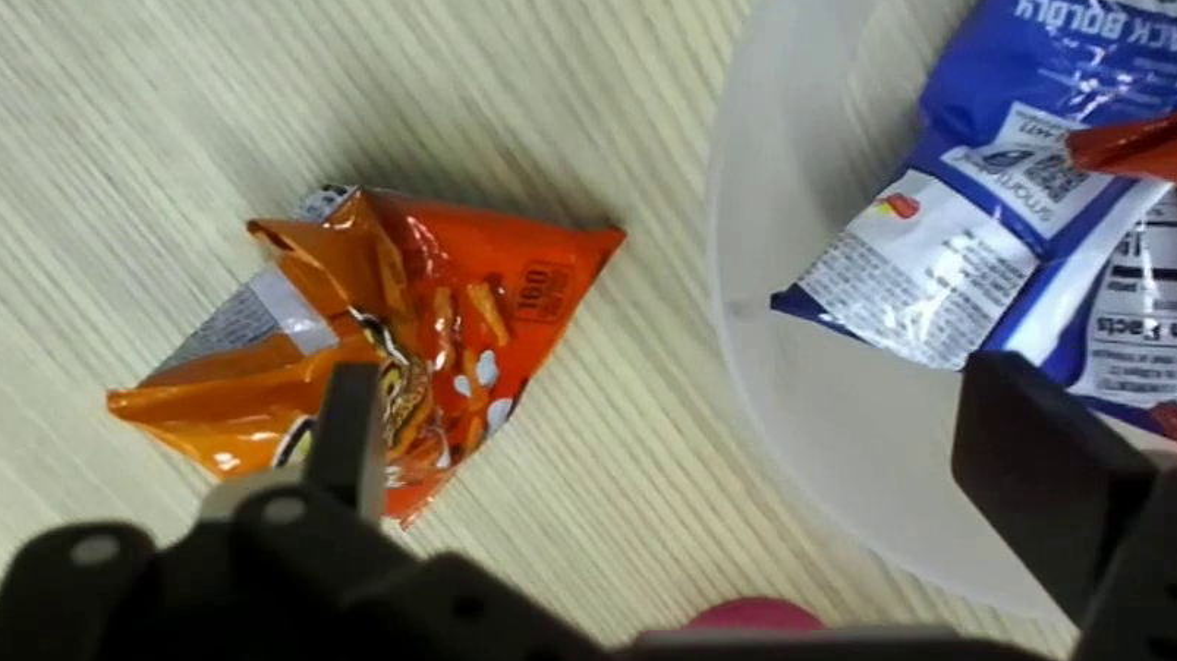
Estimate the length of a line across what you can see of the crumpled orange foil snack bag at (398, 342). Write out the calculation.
Actual span ~ 7.6 cm
Opposite edges: (267, 257), (510, 415)
Span in the image = sqrt((510 - 267)**2 + (415 - 257)**2) = 290 px
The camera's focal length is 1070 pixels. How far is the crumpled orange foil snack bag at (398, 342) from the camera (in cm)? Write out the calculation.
Depth = focal length * actual span / span in the image = 1070 * 7.6 / 290 = 28.0 cm
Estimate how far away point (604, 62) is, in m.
0.29
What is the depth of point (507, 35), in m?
0.28
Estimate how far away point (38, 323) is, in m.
0.32
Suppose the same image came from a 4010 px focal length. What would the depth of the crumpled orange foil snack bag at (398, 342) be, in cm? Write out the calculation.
Depth = focal length * actual span / span in the image = 4010 * 7.6 / 290 = 105.1 cm
